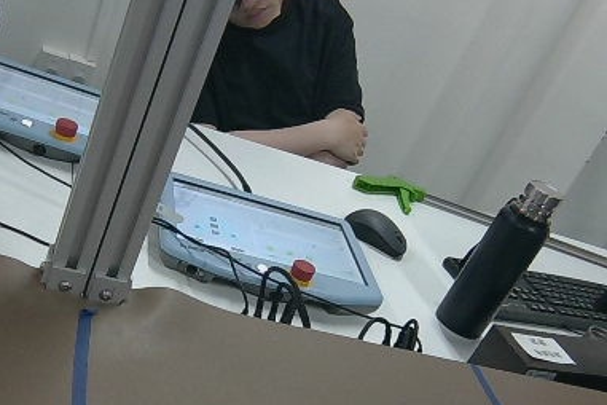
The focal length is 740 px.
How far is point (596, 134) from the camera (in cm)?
216.3
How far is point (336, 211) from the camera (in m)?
1.216
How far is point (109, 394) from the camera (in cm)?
51.8
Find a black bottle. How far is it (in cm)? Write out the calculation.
Position in the image: (513, 239)
Edge pixels: (450, 328), (551, 185)
Span in the image = √((551 - 450)² + (328 - 185)²) = 175 px
Actual span ≈ 23.2 cm
Depth = focal length × actual span / span in the image = 740 × 23.2 / 175 = 98.1 cm
